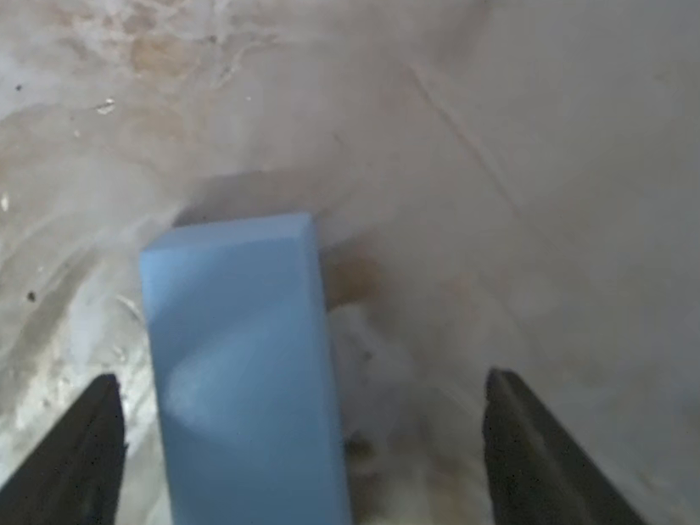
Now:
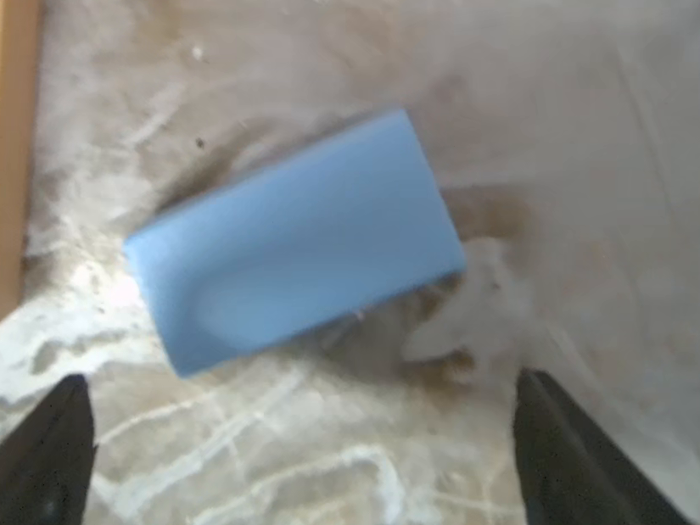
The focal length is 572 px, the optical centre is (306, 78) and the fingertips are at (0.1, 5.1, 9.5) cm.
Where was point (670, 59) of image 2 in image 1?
[466, 58]
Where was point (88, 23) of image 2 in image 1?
out of view
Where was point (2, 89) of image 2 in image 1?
out of view
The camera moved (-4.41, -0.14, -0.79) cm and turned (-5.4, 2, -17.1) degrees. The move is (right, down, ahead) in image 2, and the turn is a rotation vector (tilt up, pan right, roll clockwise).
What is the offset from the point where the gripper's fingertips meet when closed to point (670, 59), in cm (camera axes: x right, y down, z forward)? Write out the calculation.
In image 1: (466, 58)
Lens distortion: small
With the camera's turn undone = (466, 58) rotated by (5.4, -2, 17.1) degrees = (452, 50)
Parallax in x = 452 - 670 = -218 px
Pixels from centre = 452 - 306 = 146 px
Depth = (focal length * move right - pixels from centre * move ahead) / parallax = (572 * (-4.41) - 146 * (-0.79)) / (-218) = (-2522.52 - (-115.34)) / (-218) = -2407.18 / (-218) = 11.0 cm
Right of the camera = (x - centre x) * depth / focal length = (670 - 306) * 11.0 / 572 = 7.0 cm
Down from the camera = (y - centre y) * depth / focal length = (59 - 78) * 11.0 / 572 = -0.4 cm
From the fingertips = (right, down, depth) - fingertips = (7.0, -0.4, 11.0) - (0.1, 5.1, 9.5) = (6.9, -5.5, 1.5) cm
Would closing now pinch that exact spot? no
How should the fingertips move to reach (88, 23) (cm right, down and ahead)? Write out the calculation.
In image 1: out of view, so can't triangulate
Depth: about 12.4 cm
Right of the camera = (x - centre x) * depth / focal length = (88 - 306) * 12.4 / 572 = -4.7 cm
Down from the camera = (y - centre y) * depth / focal length = (23 - 78) * 12.4 / 572 = -1.2 cm
From the fingertips = (right, down, depth) - fingertips = (-4.7, -1.2, 12.4) - (0.1, 5.1, 9.5) = (-4.8, -6.3, 2.9) cm
Would closing now pinch that exact spot? no
